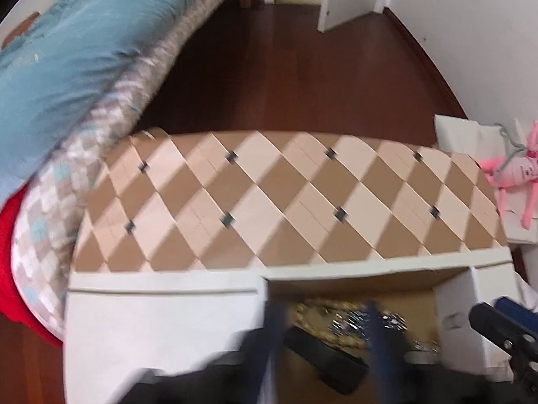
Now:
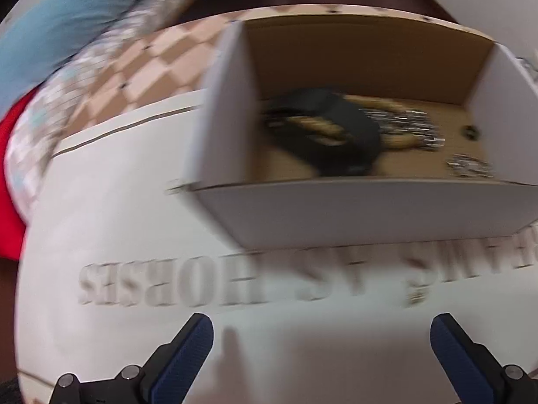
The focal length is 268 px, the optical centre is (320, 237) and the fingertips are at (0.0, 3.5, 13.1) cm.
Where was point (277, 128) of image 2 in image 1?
[289, 339]
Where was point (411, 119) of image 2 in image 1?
[390, 318]
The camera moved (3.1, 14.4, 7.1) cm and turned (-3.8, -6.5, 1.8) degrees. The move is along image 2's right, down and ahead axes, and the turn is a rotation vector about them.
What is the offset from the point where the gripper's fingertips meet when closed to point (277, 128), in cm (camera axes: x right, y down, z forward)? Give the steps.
Same point in image 1: (289, 339)
Lens distortion: too large to triangulate
Depth by eye ≈ 14.5 cm
Right of the camera ≈ -2.5 cm
Down from the camera ≈ -6.3 cm
Offset = (right, down, depth) − fingertips = (-2.5, -6.3, 14.5) − (0.0, 3.5, 13.1) = (-2.5, -9.8, 1.4) cm
Between the fingers? no
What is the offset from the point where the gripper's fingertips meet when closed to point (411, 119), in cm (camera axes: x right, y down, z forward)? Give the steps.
Same point in image 1: (390, 318)
Lens distortion: too large to triangulate
Depth by eye ≈ 16.7 cm
Right of the camera ≈ 6.4 cm
Down from the camera ≈ -8.3 cm
Offset = (right, down, depth) − fingertips = (6.4, -8.3, 16.7) − (0.0, 3.5, 13.1) = (6.4, -11.8, 3.6) cm
Between the fingers? no
